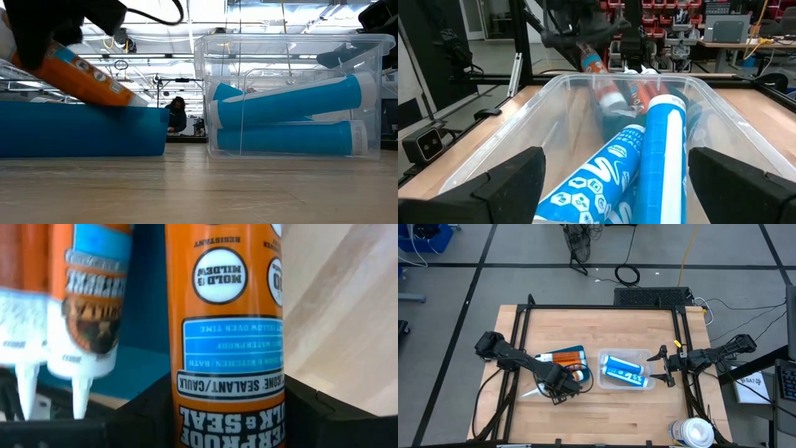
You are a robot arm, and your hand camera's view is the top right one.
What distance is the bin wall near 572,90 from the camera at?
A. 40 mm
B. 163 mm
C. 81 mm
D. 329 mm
D

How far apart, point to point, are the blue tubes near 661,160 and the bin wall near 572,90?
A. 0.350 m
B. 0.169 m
B

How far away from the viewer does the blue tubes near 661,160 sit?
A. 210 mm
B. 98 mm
A

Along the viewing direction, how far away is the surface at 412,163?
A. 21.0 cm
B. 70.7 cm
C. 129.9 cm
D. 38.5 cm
D

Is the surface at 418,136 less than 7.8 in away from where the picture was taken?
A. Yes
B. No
B

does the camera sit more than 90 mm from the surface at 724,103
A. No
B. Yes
B

